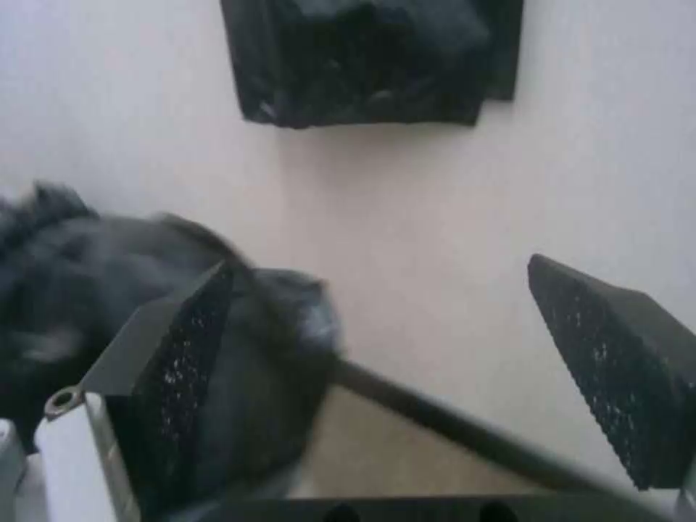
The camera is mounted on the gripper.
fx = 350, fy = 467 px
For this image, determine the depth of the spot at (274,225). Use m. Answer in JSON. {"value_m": 0.613}
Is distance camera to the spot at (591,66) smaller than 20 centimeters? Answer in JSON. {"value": false}
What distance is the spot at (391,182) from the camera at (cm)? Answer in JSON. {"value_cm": 45.2}
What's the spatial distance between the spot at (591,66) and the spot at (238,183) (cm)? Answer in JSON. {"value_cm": 51.4}
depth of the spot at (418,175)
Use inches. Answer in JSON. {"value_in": 16.9}
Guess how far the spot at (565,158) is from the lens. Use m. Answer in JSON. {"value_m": 0.337}
